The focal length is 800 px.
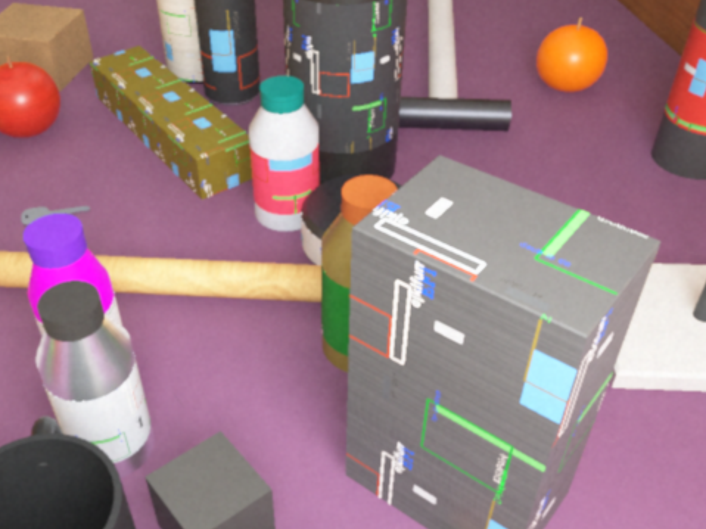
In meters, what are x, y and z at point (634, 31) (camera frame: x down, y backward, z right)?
(-0.237, -0.856, 0.285)

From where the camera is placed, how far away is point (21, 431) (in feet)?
1.501

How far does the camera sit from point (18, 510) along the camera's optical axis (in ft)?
1.135

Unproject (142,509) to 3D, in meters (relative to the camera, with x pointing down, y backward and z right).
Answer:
(0.133, -0.421, -0.114)

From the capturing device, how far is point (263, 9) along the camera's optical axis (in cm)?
89.7

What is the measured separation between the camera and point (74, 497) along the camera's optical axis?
0.356 m

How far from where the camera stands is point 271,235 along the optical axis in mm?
600

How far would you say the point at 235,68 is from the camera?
712 mm

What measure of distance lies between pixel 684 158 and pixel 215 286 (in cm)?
38.2

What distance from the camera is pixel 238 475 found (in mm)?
388

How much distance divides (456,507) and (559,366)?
125 mm

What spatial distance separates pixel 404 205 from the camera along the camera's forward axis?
1.106 feet

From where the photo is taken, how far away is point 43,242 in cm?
39.6

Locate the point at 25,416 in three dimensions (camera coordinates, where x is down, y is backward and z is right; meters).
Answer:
(0.091, -0.466, -0.197)
